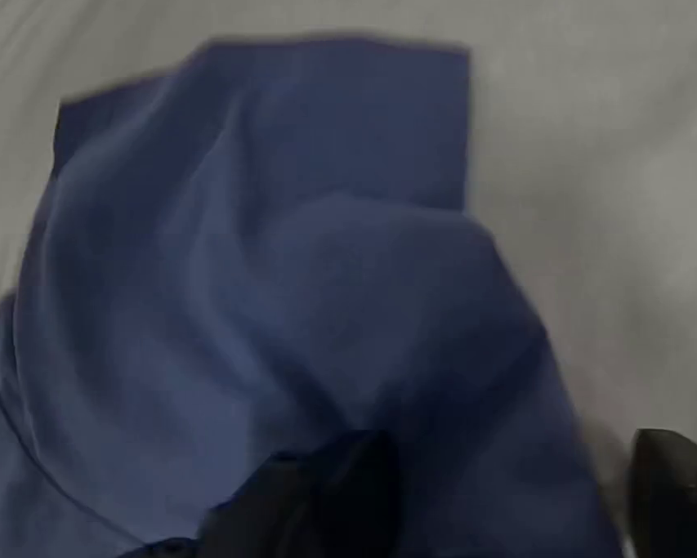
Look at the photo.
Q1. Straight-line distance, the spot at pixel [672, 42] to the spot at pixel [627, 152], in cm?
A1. about 6.0cm

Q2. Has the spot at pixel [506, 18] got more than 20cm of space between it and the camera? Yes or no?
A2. no

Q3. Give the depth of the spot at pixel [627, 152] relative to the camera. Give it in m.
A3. about 0.112m

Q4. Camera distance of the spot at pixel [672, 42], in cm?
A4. about 12.1cm

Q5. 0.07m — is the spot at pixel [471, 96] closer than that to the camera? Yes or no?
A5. no

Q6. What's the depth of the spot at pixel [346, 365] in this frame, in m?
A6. about 0.118m

